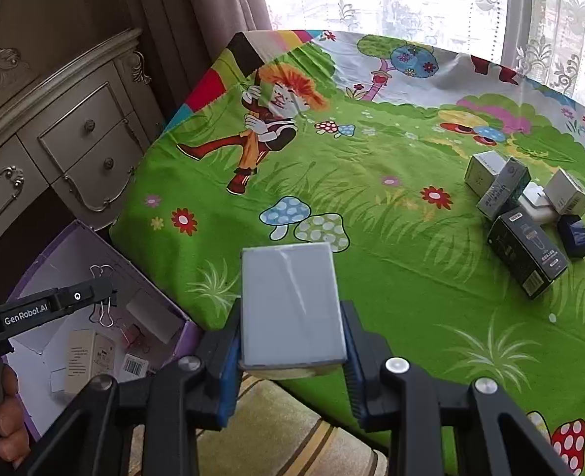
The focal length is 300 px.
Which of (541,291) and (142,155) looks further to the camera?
(142,155)

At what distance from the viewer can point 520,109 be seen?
0.394 metres

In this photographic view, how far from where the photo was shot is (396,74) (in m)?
0.504

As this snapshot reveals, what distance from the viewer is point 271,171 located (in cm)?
38.3

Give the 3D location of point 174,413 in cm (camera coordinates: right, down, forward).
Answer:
(-2.7, 4.1, 5.8)

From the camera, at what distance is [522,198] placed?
26.5 centimetres

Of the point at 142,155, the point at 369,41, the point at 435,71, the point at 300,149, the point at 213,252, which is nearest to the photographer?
the point at 213,252

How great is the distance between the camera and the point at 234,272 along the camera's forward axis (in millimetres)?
292

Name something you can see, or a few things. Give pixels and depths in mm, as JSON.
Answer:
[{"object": "grey box", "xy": [291, 305], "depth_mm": 98}, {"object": "counter", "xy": [389, 266], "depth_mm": 272}]

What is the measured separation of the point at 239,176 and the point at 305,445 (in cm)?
31.9

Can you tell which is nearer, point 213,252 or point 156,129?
point 213,252

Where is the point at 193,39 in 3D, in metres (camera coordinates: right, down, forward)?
(-0.222, -0.438, 0.542)

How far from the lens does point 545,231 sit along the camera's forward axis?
0.261m

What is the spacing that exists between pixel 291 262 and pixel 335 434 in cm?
13.8

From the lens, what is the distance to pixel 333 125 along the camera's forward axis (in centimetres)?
43.5

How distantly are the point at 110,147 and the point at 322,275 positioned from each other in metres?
0.705

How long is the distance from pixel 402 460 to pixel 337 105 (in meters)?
0.508

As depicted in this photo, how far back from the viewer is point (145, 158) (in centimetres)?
35.7
